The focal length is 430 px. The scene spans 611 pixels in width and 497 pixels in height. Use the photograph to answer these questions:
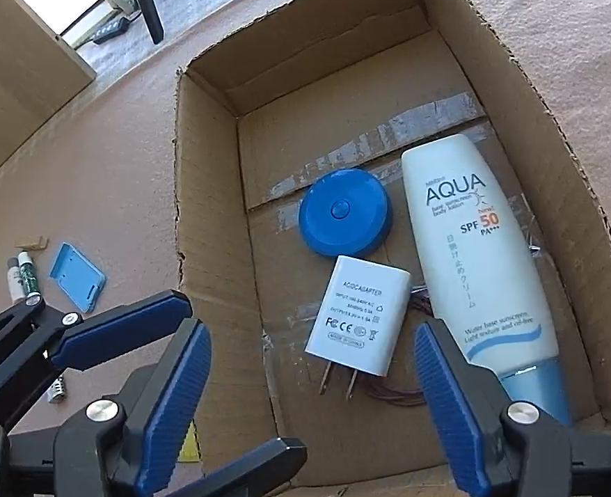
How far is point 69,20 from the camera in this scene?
20.45 inches

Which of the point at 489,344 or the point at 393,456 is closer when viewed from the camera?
the point at 489,344

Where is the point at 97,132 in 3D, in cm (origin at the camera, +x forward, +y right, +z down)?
(40.1, -21.9, -11.8)

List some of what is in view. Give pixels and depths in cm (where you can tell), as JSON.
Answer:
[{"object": "white power adapter", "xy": [362, 315], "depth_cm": 18.1}, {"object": "thin brown wire coil", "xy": [400, 395]}, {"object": "open cardboard box", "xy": [205, 152], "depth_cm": 24.5}, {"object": "blue round case", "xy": [344, 214], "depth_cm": 21.8}, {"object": "light-blue holder", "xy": [78, 277], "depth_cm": 33.3}, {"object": "white sunscreen tube", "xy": [477, 249], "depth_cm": 16.5}]

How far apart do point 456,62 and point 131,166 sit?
0.273 metres

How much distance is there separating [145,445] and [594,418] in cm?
17.1

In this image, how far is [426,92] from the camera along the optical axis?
0.758ft

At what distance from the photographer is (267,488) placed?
0.108 metres

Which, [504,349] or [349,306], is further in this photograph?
[349,306]

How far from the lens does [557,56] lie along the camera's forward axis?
20.3 cm

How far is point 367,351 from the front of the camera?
17.4 centimetres

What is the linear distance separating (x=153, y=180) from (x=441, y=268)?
0.804 feet

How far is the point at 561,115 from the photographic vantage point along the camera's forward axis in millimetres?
194

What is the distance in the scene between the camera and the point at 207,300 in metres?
0.203

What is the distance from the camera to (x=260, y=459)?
0.343ft

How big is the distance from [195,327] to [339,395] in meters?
0.115

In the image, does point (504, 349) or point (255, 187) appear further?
point (255, 187)

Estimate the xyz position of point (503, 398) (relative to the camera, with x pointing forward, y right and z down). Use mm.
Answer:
(81, 42, 33)
